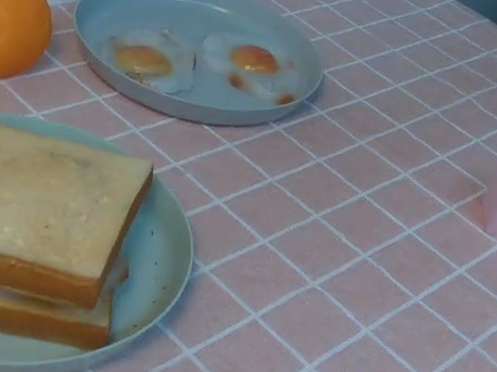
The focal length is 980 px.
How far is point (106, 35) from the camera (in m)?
0.71
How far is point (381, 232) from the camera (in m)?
0.60
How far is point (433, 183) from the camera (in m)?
0.67
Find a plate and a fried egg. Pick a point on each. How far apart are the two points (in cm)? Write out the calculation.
Plate: pixel (138, 2), depth ≈ 75.6 cm
Fried egg: pixel (153, 56), depth ≈ 69.7 cm
Difference in the image plane ≈ 4.6 cm
Depth difference = 75.6 - 69.7 = 5.9 cm
Straight-line distance = √(difference in the image plane² + depth difference²) = √(4.6² + 5.9²) = 7.5 cm
